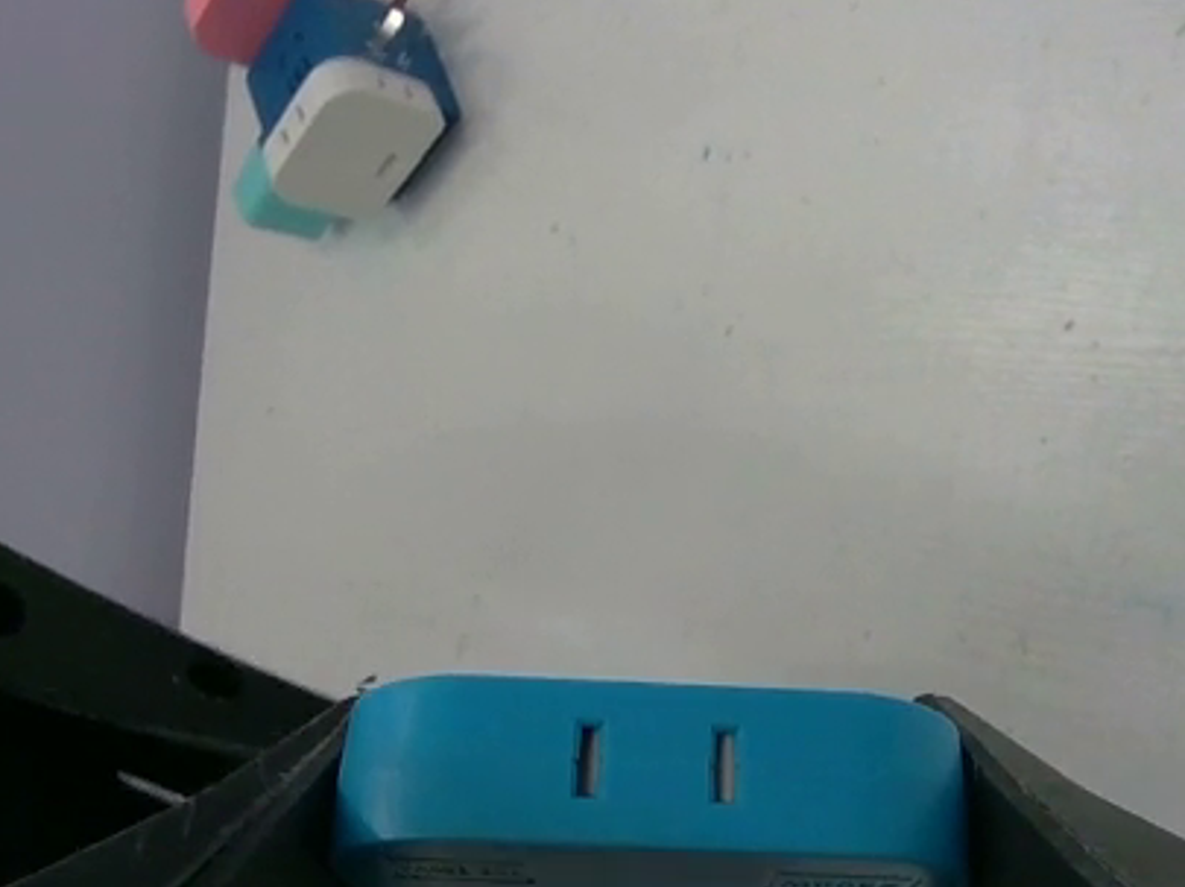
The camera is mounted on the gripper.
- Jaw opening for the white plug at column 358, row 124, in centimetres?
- ~5.7 cm
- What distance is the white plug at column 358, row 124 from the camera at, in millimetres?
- ~449 mm
